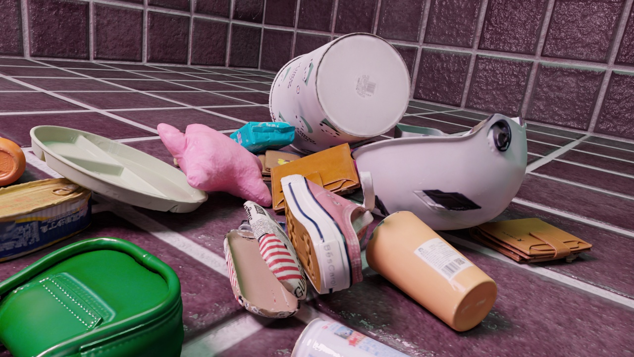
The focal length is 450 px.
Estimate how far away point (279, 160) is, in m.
0.833
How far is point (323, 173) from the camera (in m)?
0.662
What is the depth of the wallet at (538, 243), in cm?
64.9
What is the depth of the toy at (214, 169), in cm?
68.0
